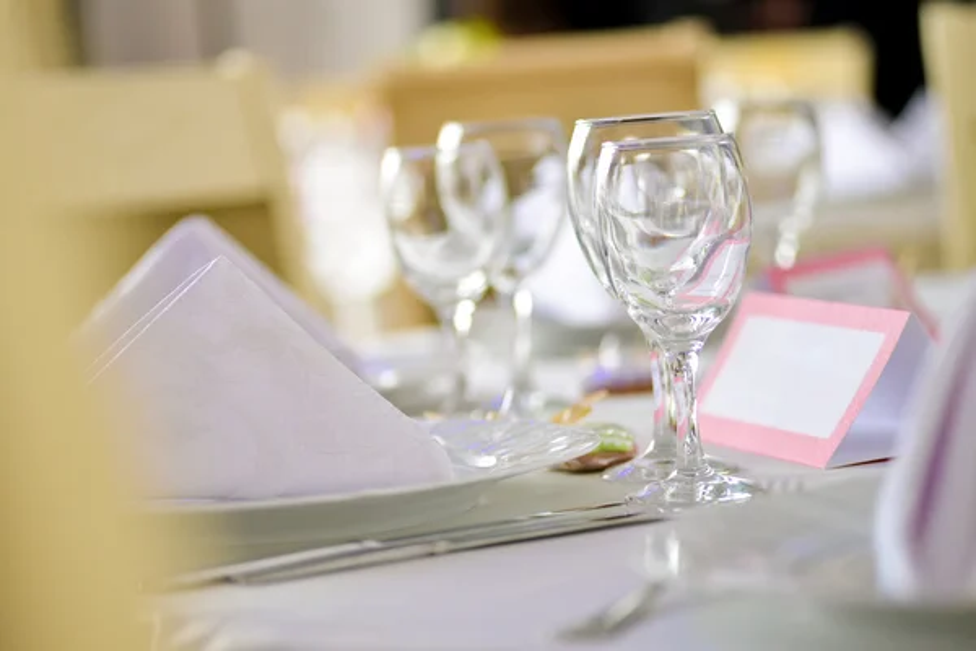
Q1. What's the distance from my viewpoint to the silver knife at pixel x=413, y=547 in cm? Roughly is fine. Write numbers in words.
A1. ninety-six centimetres

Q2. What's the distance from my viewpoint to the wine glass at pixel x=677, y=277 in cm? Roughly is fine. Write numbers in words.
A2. one hundred one centimetres

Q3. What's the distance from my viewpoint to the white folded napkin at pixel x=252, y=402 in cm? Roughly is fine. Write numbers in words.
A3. ninety-nine centimetres

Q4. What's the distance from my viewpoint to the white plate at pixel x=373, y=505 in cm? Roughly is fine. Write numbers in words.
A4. ninety-seven centimetres

